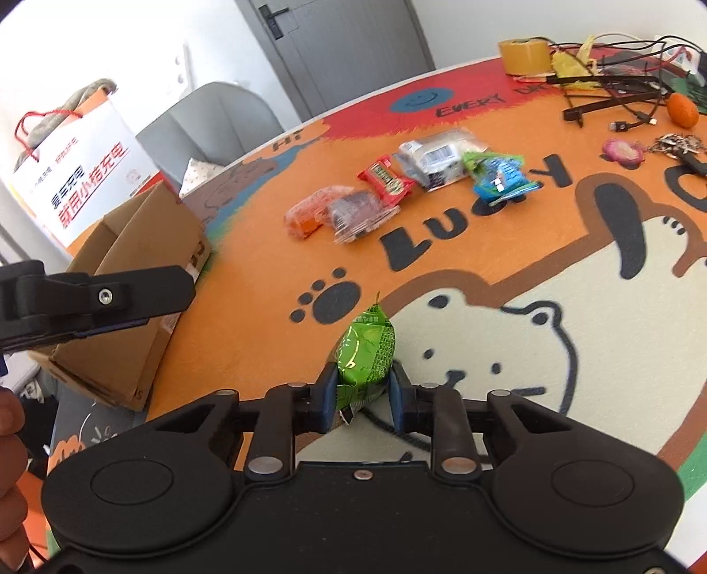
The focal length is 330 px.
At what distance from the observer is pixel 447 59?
140.2 centimetres

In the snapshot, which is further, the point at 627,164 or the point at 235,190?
the point at 235,190

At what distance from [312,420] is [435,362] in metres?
0.092

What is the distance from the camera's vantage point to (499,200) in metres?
0.210

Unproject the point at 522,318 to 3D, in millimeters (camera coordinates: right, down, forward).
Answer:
(86, 15, 164)

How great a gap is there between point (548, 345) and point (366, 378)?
0.097m

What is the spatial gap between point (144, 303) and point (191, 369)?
0.168 meters

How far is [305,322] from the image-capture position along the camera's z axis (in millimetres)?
221

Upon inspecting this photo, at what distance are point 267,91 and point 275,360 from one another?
185.7cm

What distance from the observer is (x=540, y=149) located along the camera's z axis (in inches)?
9.65

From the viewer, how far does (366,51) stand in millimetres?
1509

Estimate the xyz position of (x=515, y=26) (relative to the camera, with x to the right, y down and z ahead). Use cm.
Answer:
(50.6, -87.7, 73.7)

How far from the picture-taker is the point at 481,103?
0.338m

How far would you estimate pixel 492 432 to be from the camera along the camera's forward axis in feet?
0.271

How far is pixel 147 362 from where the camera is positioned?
0.234m

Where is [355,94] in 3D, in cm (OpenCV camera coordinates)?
(-4.2, -114.9, 168.7)

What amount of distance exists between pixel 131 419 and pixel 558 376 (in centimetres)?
32.5

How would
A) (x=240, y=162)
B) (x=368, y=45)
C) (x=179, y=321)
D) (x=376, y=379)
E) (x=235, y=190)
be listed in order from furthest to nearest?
(x=368, y=45)
(x=240, y=162)
(x=235, y=190)
(x=179, y=321)
(x=376, y=379)

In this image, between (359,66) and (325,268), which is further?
(359,66)

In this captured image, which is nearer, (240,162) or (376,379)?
(376,379)

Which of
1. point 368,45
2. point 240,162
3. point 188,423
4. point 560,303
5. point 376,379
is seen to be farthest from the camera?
point 368,45

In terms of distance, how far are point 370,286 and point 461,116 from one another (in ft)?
0.826

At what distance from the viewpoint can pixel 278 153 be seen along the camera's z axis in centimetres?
45.8
